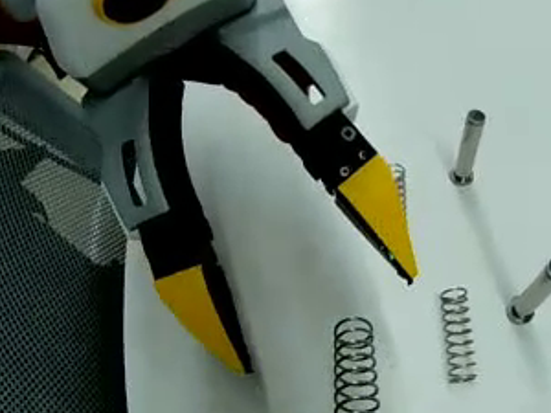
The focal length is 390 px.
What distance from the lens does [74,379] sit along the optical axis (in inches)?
8.51

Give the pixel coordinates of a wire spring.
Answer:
[355, 373]

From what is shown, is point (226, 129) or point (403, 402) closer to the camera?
point (403, 402)

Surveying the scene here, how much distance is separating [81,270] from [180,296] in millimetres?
166

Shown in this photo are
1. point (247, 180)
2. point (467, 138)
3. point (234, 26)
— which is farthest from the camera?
point (247, 180)

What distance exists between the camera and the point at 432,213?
9.08 inches

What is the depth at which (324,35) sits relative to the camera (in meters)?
0.38

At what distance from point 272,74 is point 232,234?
0.14 metres

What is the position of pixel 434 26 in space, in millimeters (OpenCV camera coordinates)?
(159, -197, 358)

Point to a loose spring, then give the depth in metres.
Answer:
(458, 334), 0.184 metres

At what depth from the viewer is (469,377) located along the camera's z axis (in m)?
0.17

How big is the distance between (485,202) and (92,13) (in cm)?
23.9

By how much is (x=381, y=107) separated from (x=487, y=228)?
133mm

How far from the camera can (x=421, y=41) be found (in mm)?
344

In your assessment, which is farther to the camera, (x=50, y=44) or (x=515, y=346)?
(x=515, y=346)

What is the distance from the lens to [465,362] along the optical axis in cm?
17.4

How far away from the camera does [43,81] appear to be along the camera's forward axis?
10.59 inches

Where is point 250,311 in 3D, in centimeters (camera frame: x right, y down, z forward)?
(-1.6, 6.1, 22.2)

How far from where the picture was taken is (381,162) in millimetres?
134
